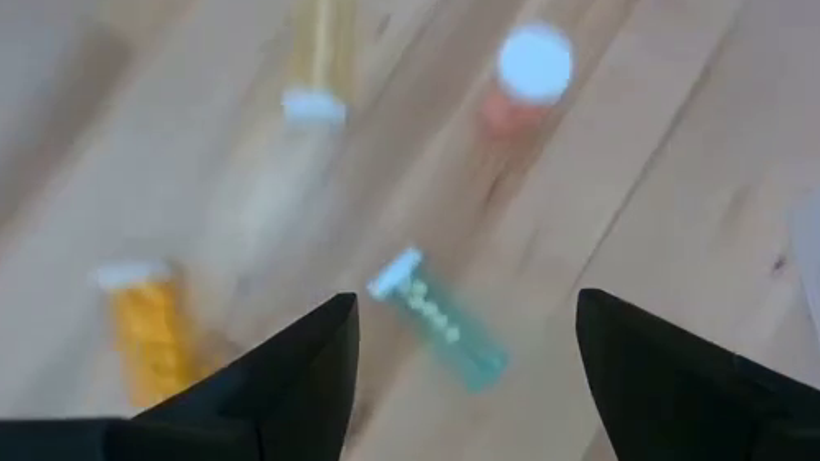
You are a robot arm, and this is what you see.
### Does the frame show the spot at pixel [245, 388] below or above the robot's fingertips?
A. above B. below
B. below

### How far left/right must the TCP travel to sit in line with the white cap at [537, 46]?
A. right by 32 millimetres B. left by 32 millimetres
A. right by 32 millimetres

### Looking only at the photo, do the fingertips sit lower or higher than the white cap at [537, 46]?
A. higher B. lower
B. lower

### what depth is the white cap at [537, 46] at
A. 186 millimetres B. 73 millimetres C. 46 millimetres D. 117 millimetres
A. 186 millimetres

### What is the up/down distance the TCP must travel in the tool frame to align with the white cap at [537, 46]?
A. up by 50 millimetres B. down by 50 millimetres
A. up by 50 millimetres

